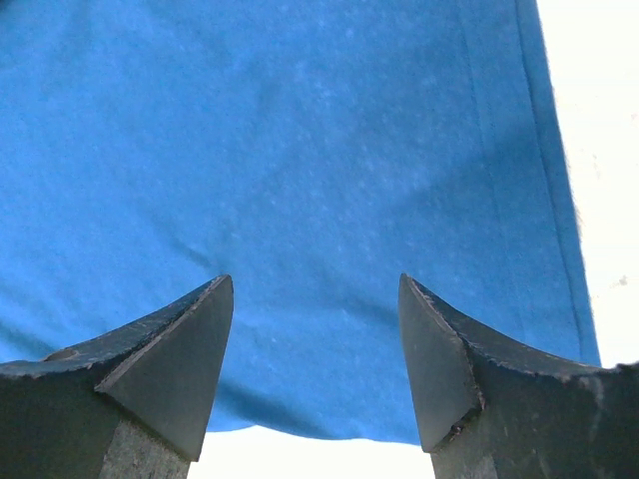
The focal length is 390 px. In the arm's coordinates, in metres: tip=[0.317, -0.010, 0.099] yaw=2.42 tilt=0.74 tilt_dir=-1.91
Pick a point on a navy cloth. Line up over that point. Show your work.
Navy cloth: at (314, 150)
Spot straight below the gripper: (369, 240)
Gap right in the picture ~ -0.034 m
Gap up in the picture ~ 0.052 m
Picture right, in the arm's axes = (cos(yaw), sin(yaw)) = (cos(2.42), sin(2.42)) = (-0.751, 0.661)
Picture up, in the arm's axes = (-sin(yaw), cos(yaw)) = (-0.661, -0.751)
Move = gap right * picture right + gap up * picture up = -0.034 * (-0.751, 0.661) + 0.052 * (-0.661, -0.751) = (-0.009, -0.062) m
Target = tip + move = (0.317, -0.010) + (-0.009, -0.062) = (0.308, -0.072) m
Length of the move = sqrt((-0.009)**2 + (-0.062)**2) = 0.063 m
Lined up already (within 0.02 m)? 0.063 >= 0.02, so no
